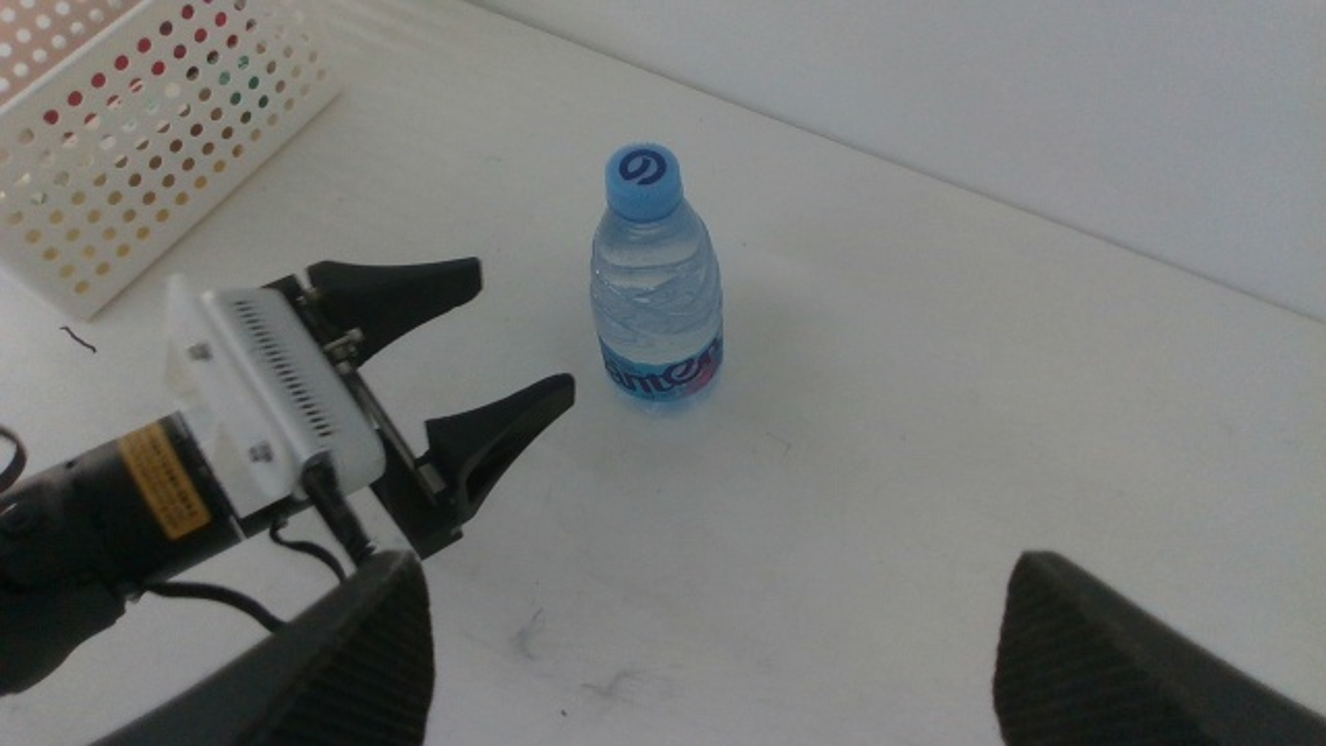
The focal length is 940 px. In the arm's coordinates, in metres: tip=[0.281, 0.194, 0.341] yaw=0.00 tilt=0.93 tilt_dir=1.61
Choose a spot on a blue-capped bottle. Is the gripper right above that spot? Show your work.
Blue-capped bottle: at (657, 280)
Spot straight below the gripper: below the image
Gap right in the image ≈ -0.021 m
Gap up in the image ≈ 0.215 m
Image right, in the arm's axes = (cos(yaw), sin(yaw)) = (cos(0.00), sin(0.00)) = (1.000, 0.000)
Image up, in the arm's axes = (-sin(yaw), cos(yaw)) = (0.000, 1.000)
Move = gap right × image right + gap up × image up = -0.021 × (1.000, 0.000) + 0.215 × (0.000, 1.000) = (-0.021, 0.215) m
New position = tip + move = (0.281, 0.194) + (-0.021, 0.215) = (0.260, 0.409) m
Length of the move = √((-0.021)² + 0.215²) = 0.216 m
Lined up (within 0.02 m)? 0.216 ≥ 0.02, so no
